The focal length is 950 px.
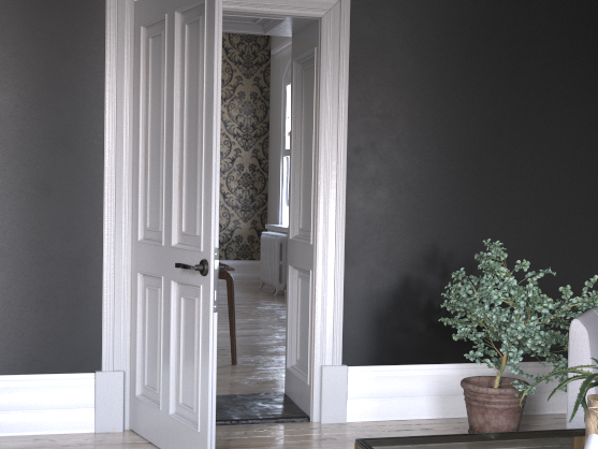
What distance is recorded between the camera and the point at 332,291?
18.4 feet

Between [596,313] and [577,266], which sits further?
[577,266]

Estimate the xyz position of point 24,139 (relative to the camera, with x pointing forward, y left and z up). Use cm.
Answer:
(514, 148, 46)

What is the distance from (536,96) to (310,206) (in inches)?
61.0

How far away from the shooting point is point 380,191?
566 cm

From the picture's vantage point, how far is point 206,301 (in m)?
4.41

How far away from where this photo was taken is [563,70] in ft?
19.5

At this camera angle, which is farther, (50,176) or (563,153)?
(563,153)

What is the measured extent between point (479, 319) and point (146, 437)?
6.49ft

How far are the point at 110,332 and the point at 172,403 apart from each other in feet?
2.27

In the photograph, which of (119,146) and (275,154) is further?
(275,154)

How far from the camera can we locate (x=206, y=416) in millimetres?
4406

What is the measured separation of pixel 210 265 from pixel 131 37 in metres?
1.60

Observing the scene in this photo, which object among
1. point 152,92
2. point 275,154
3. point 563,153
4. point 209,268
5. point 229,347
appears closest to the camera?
point 209,268

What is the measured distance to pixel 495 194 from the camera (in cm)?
585

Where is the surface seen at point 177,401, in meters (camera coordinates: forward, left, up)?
(4.77, 0.61, -0.89)

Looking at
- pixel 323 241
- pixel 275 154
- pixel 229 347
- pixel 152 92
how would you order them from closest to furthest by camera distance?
pixel 152 92
pixel 323 241
pixel 229 347
pixel 275 154

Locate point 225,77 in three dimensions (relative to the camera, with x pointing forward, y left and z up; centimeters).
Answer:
(1453, 111, 223)

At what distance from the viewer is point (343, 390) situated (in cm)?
559

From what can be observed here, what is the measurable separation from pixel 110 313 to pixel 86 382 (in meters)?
0.41

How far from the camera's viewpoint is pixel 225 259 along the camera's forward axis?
14.6 meters

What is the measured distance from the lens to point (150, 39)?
16.7 feet

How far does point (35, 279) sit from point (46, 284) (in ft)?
0.20
